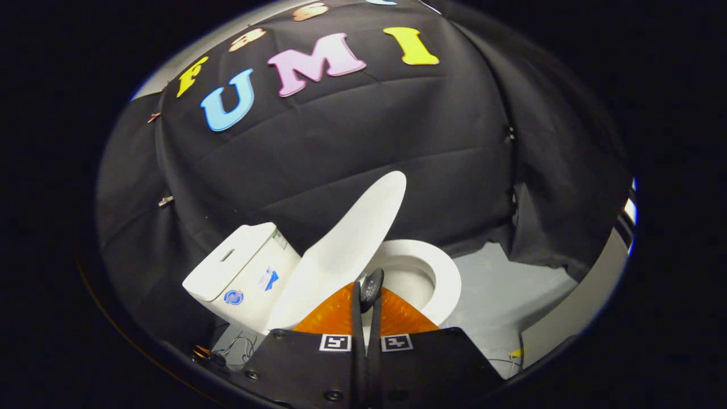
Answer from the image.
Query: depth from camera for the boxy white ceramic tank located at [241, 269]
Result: 36.7 centimetres
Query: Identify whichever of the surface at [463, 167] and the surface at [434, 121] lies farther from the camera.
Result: the surface at [463, 167]
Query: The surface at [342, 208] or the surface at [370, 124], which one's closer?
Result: the surface at [370, 124]
